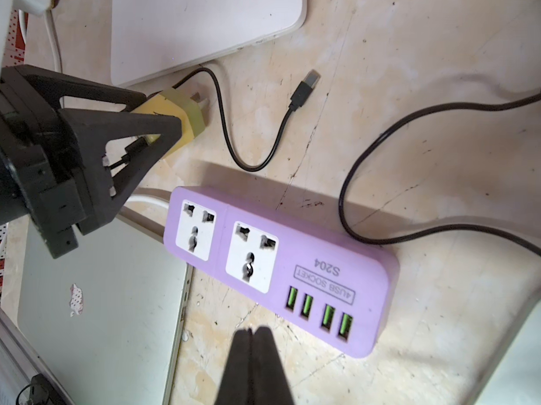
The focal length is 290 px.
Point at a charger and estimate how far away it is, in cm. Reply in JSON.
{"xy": [318, 277], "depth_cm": 16.0}
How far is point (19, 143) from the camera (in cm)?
13.5
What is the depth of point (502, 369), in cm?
13.1
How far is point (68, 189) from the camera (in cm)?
14.6
